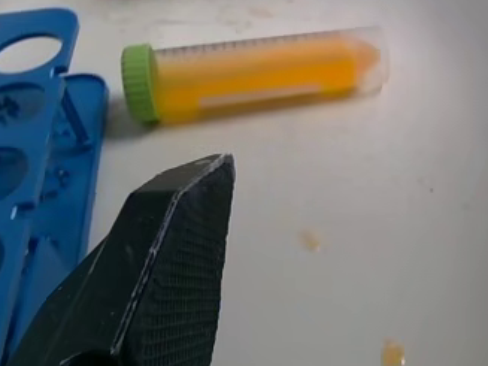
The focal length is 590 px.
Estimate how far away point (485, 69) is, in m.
0.284
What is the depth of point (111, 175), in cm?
24.0
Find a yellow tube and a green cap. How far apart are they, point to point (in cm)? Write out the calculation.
Yellow tube: pixel (185, 84), depth ≈ 25.4 cm
Green cap: pixel (139, 67), depth ≈ 24.7 cm
Offset across the image ≈ 1.9 cm
Depth offset = 25.4 - 24.7 = 0.7 cm
Total distance = √(offset across the image² + depth offset²) = √(1.9² + 0.7²) = 2.0 cm
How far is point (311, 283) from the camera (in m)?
0.198
